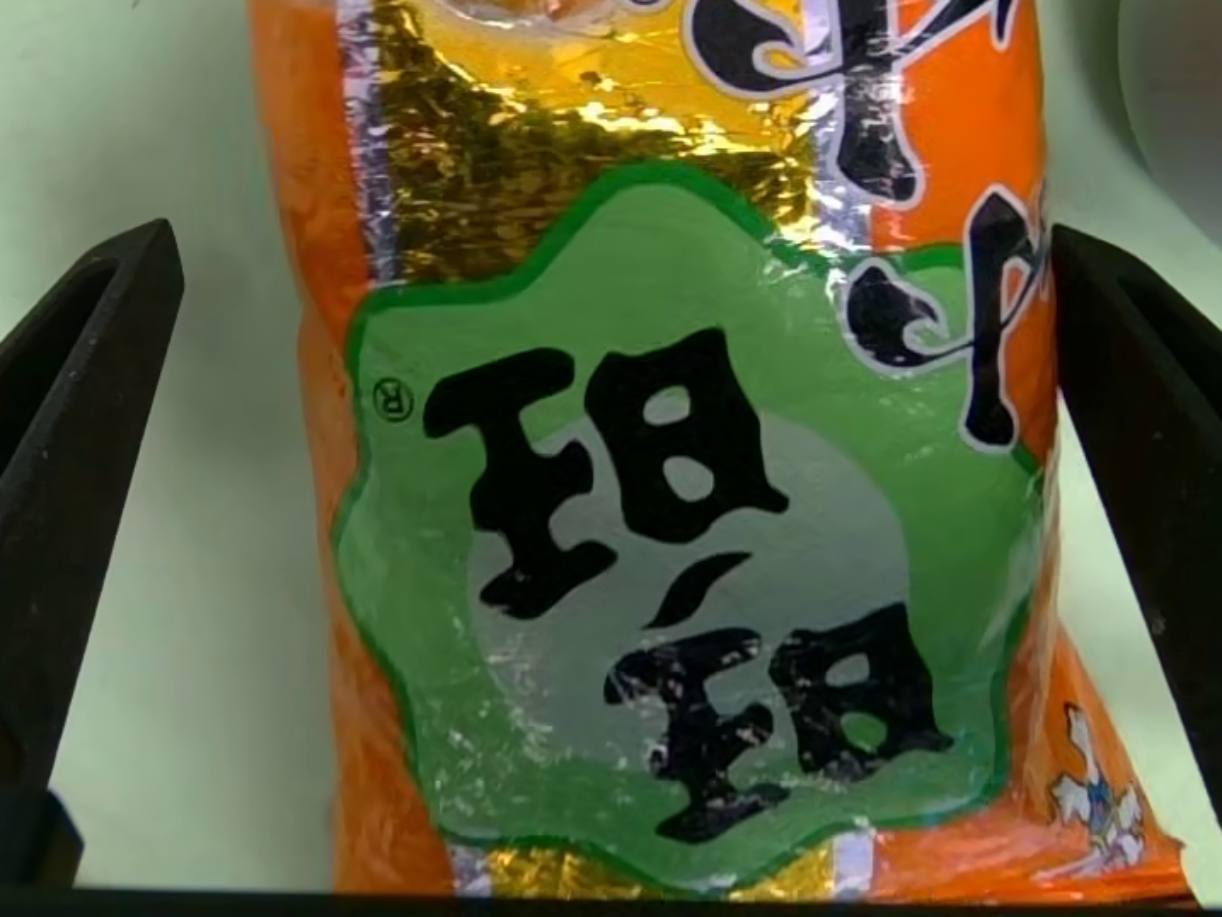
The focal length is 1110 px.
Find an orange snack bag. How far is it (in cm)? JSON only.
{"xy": [645, 16], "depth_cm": 8.7}
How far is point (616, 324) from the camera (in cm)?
9.2
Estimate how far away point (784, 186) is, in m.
0.09
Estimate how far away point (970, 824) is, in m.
0.11
